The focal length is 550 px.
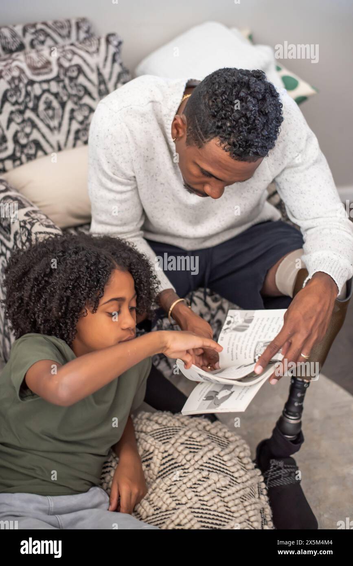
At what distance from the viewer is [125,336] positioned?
113cm

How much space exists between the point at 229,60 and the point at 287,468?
5.21 ft

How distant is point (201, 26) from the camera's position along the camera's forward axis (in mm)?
2342

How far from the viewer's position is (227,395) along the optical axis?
3.79ft

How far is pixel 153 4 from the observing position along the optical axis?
238cm

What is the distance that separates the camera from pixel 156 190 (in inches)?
58.2

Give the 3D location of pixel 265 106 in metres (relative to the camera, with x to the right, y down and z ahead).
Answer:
(0.18, -0.37, 1.13)

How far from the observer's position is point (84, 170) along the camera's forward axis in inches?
75.6

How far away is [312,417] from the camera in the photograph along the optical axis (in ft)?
5.55

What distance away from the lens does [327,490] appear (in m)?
1.47

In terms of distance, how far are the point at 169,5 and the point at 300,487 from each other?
6.73 feet

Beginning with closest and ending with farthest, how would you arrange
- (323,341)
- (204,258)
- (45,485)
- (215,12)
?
(45,485) < (323,341) < (204,258) < (215,12)

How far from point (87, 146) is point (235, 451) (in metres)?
1.30

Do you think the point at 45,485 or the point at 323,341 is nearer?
the point at 45,485

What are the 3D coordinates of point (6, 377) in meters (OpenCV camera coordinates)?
(-0.34, 0.19, 1.08)

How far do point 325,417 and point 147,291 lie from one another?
30.0 inches

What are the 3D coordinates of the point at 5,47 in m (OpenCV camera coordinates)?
(-0.65, -0.89, 2.06)

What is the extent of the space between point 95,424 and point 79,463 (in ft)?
0.27

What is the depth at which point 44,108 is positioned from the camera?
199 cm

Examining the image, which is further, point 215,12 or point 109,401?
point 215,12

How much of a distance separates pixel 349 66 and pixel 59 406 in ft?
7.99

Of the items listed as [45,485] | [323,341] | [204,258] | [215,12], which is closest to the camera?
[45,485]
